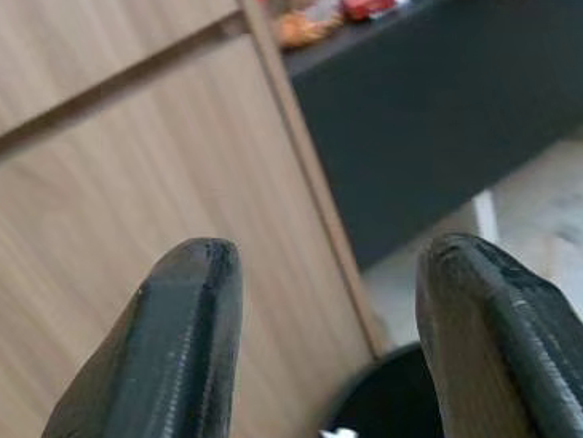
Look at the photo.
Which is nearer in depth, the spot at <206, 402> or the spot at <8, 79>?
spot at <206, 402>
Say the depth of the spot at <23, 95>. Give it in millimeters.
504
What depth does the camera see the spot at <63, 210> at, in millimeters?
557
